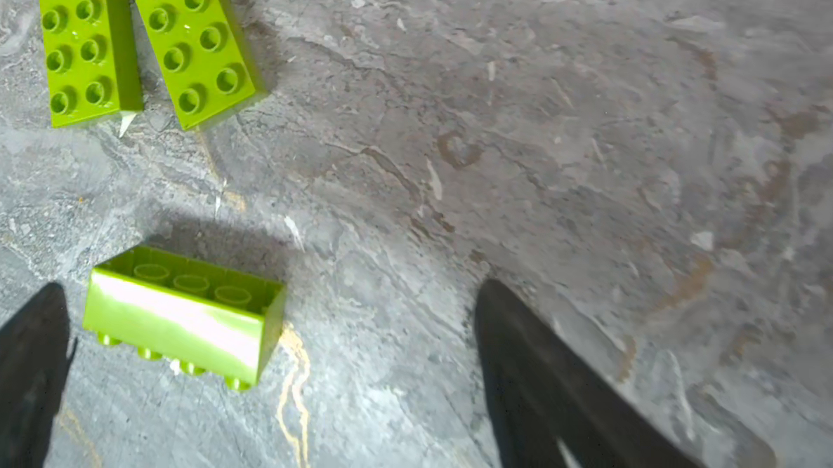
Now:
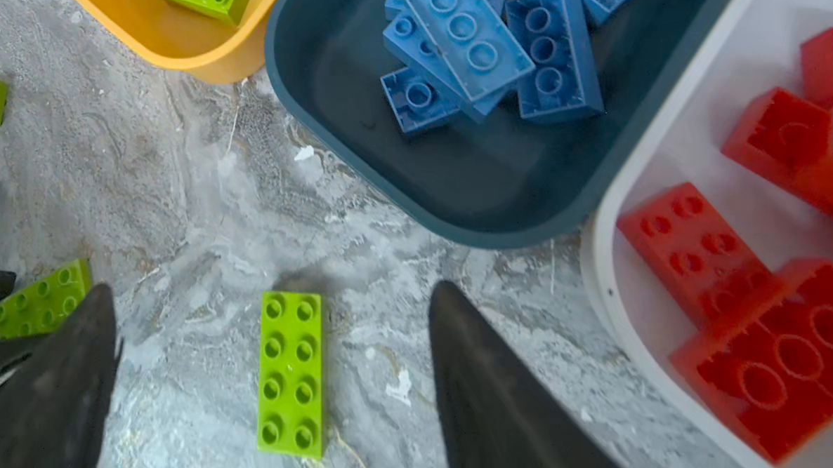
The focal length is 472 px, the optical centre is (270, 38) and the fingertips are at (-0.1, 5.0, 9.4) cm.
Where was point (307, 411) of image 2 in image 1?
[100, 69]
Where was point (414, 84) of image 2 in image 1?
out of view
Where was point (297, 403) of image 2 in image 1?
[86, 64]
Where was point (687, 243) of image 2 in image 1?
out of view
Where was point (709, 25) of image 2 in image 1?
out of view
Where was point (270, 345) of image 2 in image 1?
[50, 20]
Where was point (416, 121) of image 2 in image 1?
out of view
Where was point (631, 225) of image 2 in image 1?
out of view
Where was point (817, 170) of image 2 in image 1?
out of view
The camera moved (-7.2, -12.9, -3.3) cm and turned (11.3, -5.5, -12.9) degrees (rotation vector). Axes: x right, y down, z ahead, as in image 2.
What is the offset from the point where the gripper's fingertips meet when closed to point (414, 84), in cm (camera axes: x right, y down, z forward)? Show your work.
Same point in image 1: out of view, so can't triangulate
Depth: about 25.9 cm
Right of the camera = (x - centre x) * depth / focal length = (414 - 270) * 25.9 / 472 = 7.9 cm
Down from the camera = (y - centre y) * depth / focal length = (84 - 38) * 25.9 / 472 = 2.5 cm
From the fingertips = (right, down, depth) - fingertips = (7.9, 2.5, 25.9) - (-0.1, 5.0, 9.4) = (8.0, -2.5, 16.5) cm
Would the fingertips close on that exact spot? no
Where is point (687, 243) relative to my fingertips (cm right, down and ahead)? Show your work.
Same point in image 1: out of view, so can't triangulate
Depth: about 20.6 cm
Right of the camera: about 18.3 cm
Down from the camera: about 8.4 cm
From the fingertips = (right, down, depth) - fingertips = (18.3, 8.4, 20.6) - (-0.1, 5.0, 9.4) = (18.4, 3.4, 11.2) cm
Would the fingertips close on that exact spot? no
